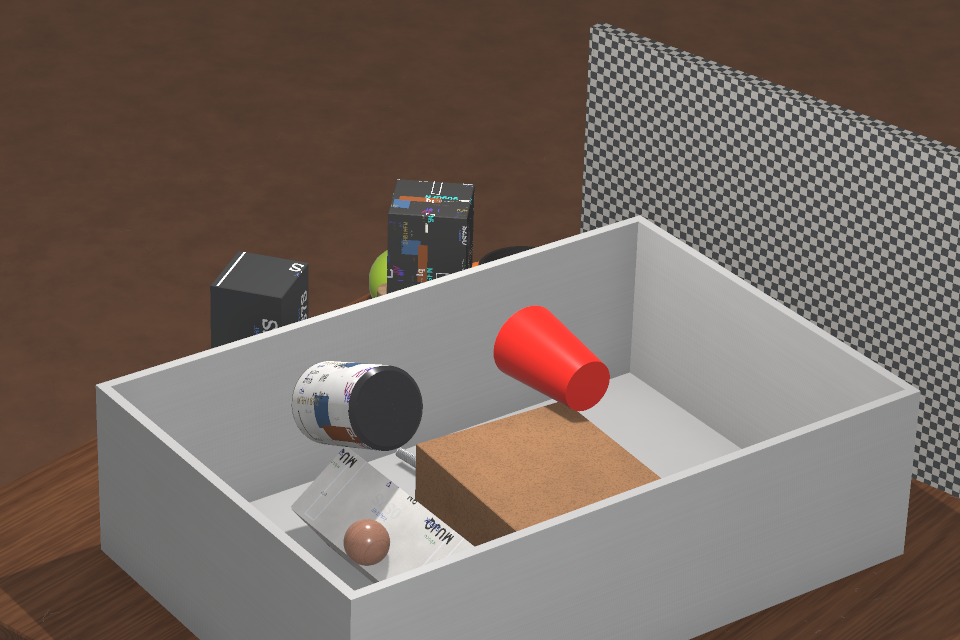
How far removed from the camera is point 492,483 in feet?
9.52

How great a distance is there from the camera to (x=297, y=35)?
5.63 meters

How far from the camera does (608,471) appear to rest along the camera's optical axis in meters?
2.92

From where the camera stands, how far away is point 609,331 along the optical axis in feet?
10.58

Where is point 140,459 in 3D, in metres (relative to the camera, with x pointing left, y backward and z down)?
(0.291, -2.851, 0.120)

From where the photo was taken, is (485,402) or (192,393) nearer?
(192,393)

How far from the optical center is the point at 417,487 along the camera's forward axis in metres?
2.98

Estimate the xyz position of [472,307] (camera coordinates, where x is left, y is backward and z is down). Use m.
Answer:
(0.007, -3.103, -0.012)

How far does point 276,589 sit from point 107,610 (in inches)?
9.47

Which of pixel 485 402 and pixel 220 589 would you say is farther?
pixel 485 402

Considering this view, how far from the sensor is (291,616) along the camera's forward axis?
2696 millimetres

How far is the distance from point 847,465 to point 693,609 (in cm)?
18.8

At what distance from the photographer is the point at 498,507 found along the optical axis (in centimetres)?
286.8

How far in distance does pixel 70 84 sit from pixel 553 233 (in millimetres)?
919

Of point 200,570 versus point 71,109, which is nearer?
point 200,570

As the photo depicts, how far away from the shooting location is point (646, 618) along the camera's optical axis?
9.267 feet

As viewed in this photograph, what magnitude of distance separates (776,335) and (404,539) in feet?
1.43
